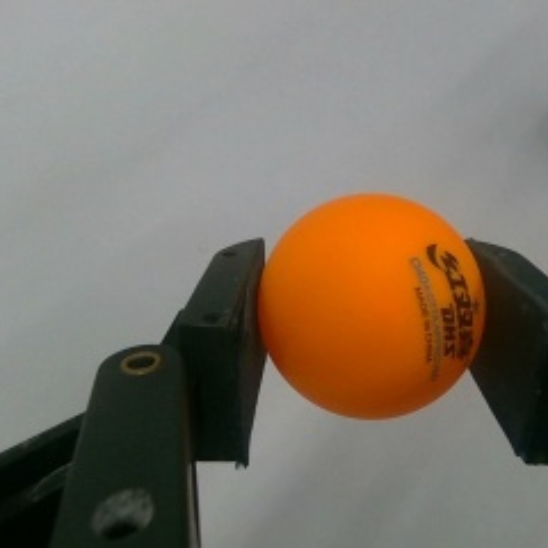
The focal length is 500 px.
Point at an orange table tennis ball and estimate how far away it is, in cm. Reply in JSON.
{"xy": [371, 288], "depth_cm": 8.2}
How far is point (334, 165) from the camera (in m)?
0.254
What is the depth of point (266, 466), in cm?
17.9
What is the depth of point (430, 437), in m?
0.196
